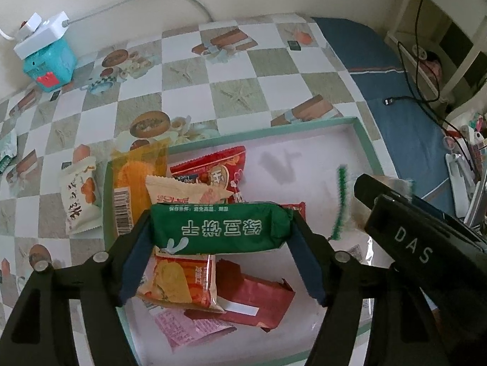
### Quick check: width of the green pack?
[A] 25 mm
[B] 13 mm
A

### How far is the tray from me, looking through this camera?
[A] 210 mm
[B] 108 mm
A

